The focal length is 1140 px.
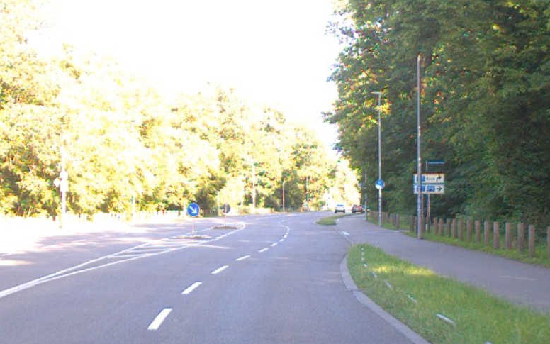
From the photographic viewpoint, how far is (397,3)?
115 feet

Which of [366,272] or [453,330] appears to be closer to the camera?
[453,330]

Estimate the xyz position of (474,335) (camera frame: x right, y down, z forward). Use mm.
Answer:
(2093, 1627, 11962)

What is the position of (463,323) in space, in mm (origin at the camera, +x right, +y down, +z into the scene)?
(2164, 1649, 13104)

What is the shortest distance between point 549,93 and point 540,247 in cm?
444

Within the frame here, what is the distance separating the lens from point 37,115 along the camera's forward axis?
67698mm

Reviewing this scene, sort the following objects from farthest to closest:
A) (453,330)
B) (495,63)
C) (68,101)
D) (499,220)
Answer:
(68,101) → (499,220) → (495,63) → (453,330)

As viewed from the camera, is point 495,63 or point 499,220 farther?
point 499,220

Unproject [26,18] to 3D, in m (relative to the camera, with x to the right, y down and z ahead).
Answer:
(-15.25, -8.97, 70.54)

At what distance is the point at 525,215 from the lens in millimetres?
36014

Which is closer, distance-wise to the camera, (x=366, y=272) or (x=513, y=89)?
(x=366, y=272)

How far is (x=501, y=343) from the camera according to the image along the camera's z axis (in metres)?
11.6

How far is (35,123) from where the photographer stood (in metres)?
66.9

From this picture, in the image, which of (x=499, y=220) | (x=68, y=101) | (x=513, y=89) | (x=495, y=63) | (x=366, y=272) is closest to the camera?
(x=366, y=272)

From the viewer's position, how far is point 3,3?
71593 mm

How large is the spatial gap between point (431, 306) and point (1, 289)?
9080 mm

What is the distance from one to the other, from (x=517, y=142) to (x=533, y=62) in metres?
2.48

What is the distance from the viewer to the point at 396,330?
14464 mm

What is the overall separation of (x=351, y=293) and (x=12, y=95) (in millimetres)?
55000

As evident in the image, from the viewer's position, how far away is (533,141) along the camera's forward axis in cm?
3569

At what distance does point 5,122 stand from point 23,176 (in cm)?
532

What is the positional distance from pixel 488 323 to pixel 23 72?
195ft

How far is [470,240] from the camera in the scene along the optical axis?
131ft
